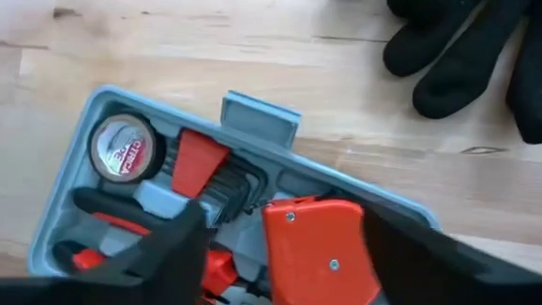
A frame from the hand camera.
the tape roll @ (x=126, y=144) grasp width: 4.6 cm
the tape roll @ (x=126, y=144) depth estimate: 18.2 cm
